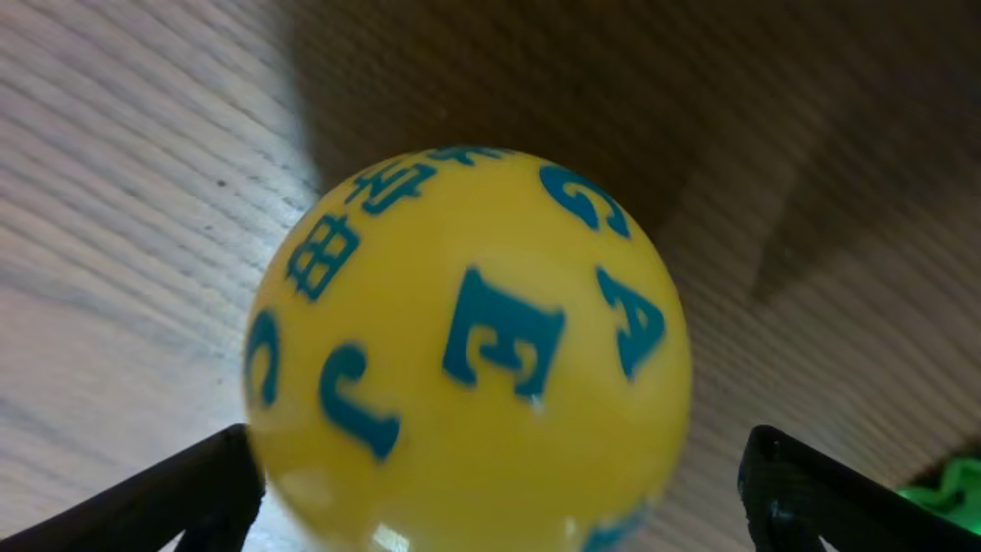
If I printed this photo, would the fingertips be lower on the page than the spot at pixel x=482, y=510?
no
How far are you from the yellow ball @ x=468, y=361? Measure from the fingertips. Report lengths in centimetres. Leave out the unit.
5.1
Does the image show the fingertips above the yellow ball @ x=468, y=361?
no
